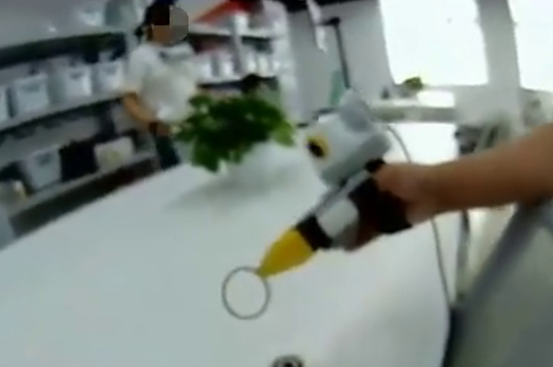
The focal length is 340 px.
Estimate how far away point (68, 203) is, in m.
2.596
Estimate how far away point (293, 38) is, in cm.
459.6
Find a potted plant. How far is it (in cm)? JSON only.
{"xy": [233, 130], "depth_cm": 89.7}
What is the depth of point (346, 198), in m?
0.270
